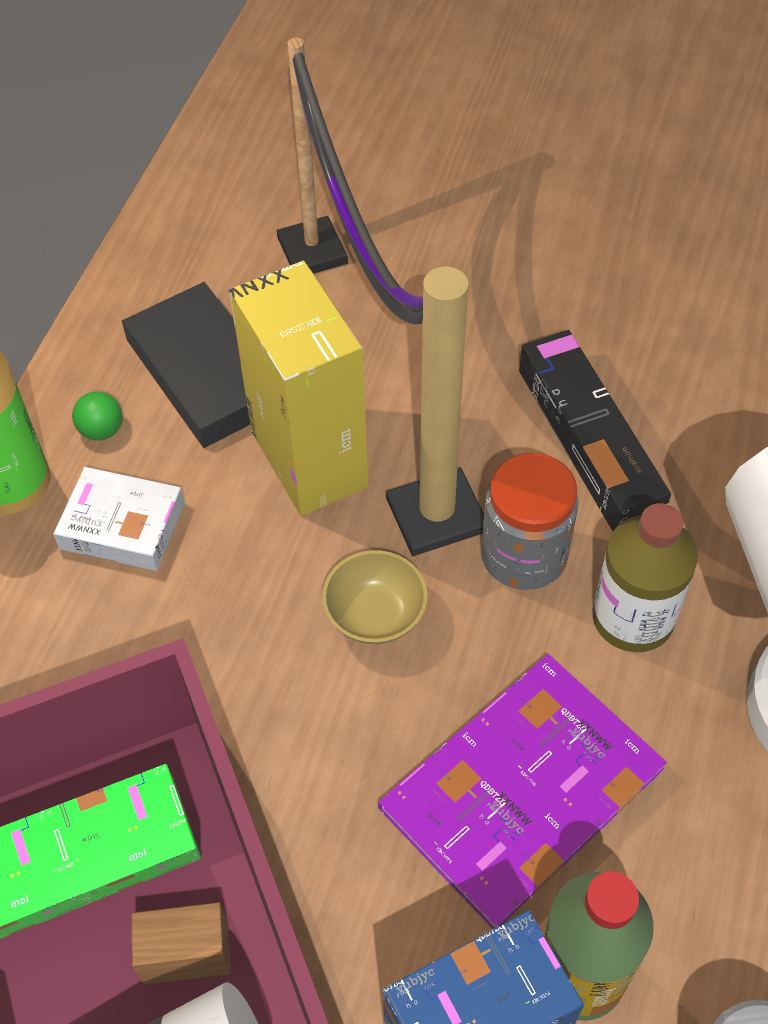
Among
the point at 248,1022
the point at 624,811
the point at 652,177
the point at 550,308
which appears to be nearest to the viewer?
the point at 248,1022

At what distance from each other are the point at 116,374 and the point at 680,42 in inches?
28.53

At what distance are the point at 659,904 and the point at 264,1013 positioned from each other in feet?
0.94

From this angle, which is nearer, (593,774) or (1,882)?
(1,882)

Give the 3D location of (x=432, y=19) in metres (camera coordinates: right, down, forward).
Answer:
(0.054, -0.545, 1.487)

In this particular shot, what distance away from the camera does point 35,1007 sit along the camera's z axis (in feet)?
3.01

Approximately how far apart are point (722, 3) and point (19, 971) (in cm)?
122.3

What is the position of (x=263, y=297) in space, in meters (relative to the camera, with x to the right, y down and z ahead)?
(-0.092, -0.163, 1.022)

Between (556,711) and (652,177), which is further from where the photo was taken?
(652,177)

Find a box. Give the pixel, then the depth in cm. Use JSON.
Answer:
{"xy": [194, 360], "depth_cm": 119.1}

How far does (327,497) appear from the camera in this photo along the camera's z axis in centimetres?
113.2

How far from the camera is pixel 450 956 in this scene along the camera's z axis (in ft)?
2.54

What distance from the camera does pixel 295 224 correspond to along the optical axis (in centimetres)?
130.0

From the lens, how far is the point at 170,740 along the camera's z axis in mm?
1024

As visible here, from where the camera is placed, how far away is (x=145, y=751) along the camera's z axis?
1019 millimetres

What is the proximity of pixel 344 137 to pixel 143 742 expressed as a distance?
684 millimetres

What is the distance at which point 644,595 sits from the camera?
3.240 ft

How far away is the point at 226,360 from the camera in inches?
46.86
